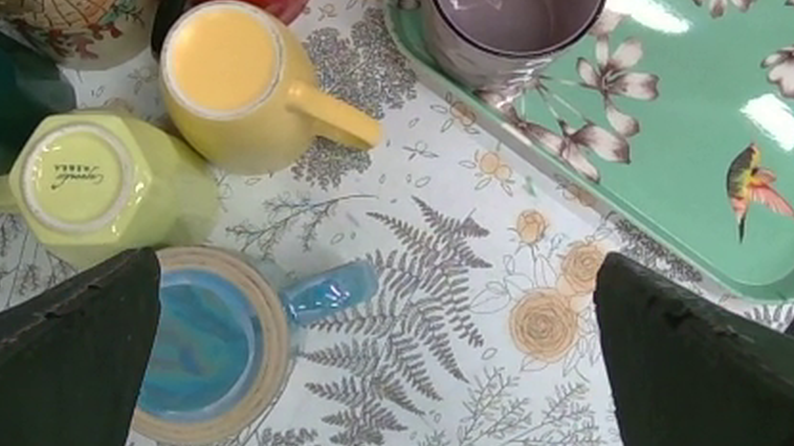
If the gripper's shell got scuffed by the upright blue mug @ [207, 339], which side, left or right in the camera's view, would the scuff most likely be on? left
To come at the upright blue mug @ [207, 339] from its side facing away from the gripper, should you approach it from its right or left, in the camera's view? left
